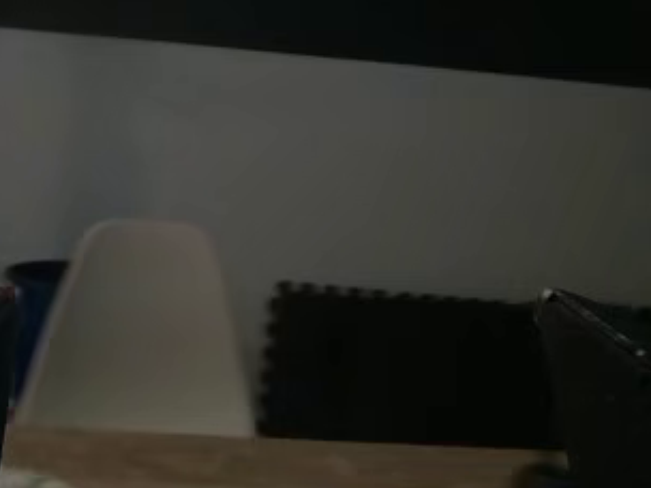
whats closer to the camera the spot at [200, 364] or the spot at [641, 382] the spot at [641, 382]
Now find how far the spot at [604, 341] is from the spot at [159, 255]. approximately 799 mm
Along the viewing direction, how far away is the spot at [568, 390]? approximately 100 mm
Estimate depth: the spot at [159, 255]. approximately 866 mm
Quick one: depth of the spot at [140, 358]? approximately 850 mm
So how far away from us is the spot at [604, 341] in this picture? approximately 93 mm
